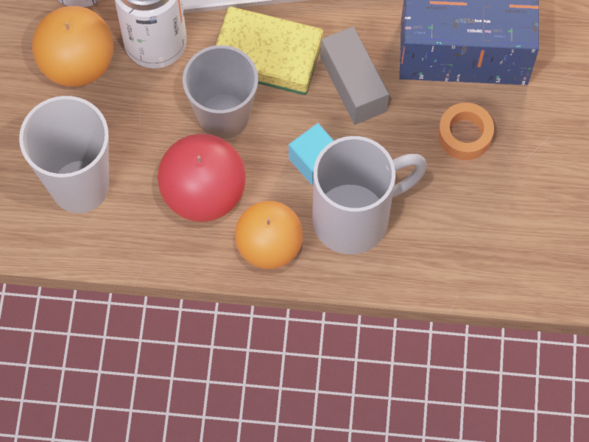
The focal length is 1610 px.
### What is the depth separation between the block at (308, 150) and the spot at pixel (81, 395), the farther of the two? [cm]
81 centimeters.

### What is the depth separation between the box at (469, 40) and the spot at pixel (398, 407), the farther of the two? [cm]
81 centimeters.

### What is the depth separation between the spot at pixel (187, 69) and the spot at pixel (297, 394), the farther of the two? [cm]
83 centimeters.

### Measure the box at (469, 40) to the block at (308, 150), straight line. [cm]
18 centimeters.

